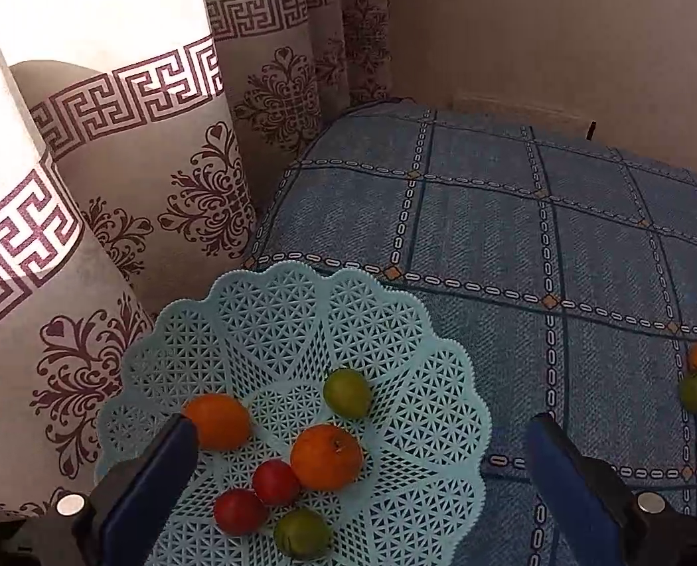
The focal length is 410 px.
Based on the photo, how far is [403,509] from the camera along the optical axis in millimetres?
198

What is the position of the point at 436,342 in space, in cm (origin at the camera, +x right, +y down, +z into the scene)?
(5.0, 3.3, 22.7)

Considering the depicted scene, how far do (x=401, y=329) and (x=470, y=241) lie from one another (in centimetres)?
12.9

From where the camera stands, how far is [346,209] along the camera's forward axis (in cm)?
36.2

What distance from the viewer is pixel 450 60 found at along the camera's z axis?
94.4 cm

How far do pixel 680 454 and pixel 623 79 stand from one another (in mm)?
1028

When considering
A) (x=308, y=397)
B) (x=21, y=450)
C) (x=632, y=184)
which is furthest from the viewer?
(x=632, y=184)

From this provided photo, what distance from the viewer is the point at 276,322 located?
0.269 m

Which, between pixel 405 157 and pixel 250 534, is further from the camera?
pixel 405 157

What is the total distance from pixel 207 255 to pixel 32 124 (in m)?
0.233

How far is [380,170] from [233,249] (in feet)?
0.536

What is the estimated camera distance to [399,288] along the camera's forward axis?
0.307 m

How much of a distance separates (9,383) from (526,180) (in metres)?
0.453

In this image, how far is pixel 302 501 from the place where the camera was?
0.212 m

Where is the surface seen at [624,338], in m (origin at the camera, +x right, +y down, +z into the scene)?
(0.220, 0.041, 0.269)

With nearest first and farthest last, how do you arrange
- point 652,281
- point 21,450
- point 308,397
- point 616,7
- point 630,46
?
point 21,450, point 308,397, point 652,281, point 616,7, point 630,46

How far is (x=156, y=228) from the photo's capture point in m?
0.331

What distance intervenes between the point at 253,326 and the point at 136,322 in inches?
3.08

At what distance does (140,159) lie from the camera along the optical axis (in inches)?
10.84

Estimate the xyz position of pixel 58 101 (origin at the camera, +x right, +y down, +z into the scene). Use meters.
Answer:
(-0.204, -0.132, 0.214)

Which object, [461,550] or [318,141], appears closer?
[461,550]

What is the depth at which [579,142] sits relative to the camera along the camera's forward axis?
1.478 feet
